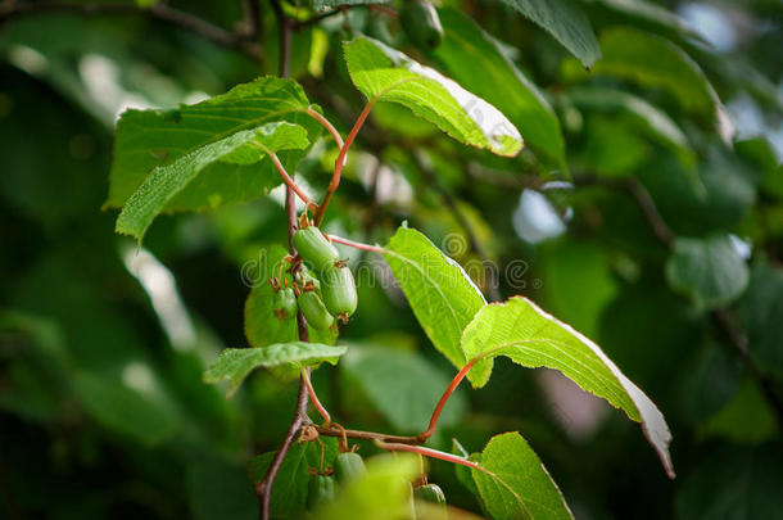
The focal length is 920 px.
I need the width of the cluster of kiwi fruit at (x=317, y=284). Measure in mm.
~30 mm
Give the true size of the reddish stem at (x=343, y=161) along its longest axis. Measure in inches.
~2.0 in
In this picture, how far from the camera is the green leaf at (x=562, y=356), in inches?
~13.3 in
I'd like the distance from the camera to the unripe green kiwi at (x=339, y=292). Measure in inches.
~13.0 in
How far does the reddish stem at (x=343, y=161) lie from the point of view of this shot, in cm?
~34.1 cm
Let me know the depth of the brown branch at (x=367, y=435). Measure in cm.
~33.2 cm
